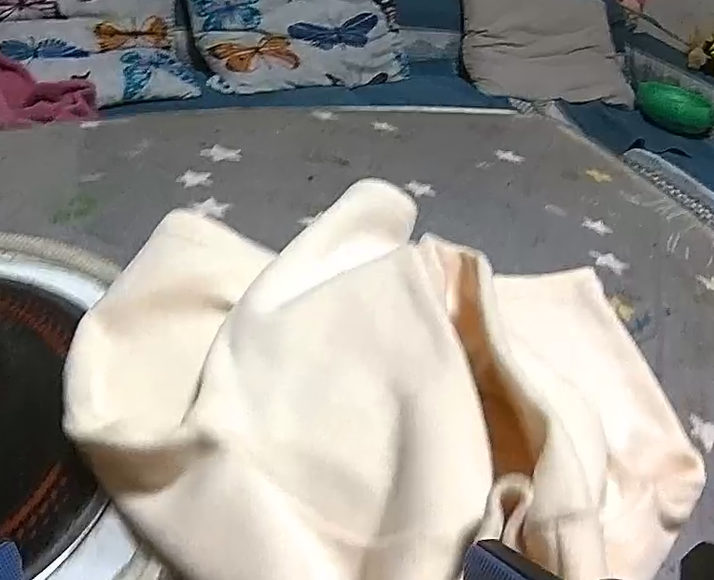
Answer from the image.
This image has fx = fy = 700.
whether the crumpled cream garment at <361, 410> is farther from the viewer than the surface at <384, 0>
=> no
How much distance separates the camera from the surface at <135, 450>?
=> 22 cm
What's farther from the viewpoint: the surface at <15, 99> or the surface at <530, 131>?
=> the surface at <15, 99>
